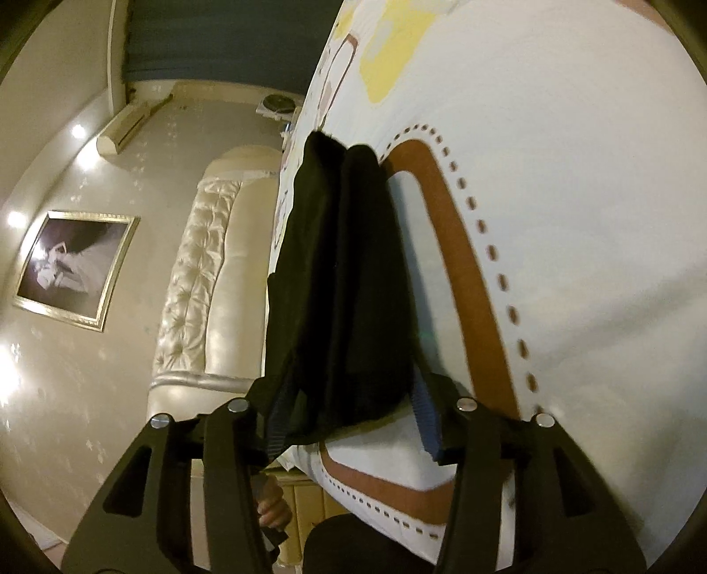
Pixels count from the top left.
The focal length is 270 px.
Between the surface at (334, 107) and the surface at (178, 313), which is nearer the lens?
the surface at (334, 107)
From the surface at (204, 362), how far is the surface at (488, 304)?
about 1211 mm
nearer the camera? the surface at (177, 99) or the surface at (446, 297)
the surface at (446, 297)
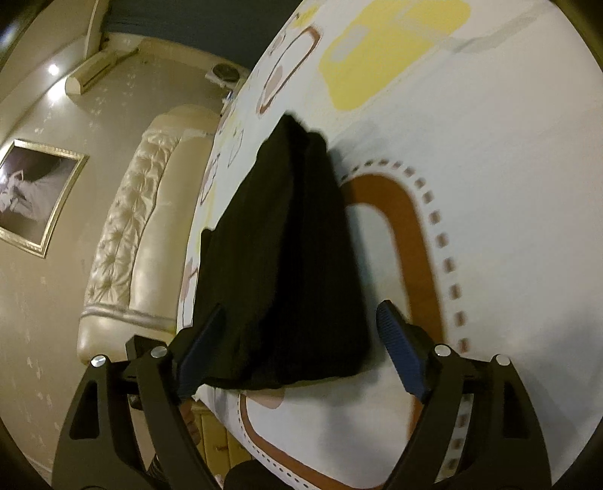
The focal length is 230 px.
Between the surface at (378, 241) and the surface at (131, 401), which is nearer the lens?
the surface at (378, 241)
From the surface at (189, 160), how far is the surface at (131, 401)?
about 1406 mm
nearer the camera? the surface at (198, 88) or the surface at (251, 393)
the surface at (251, 393)
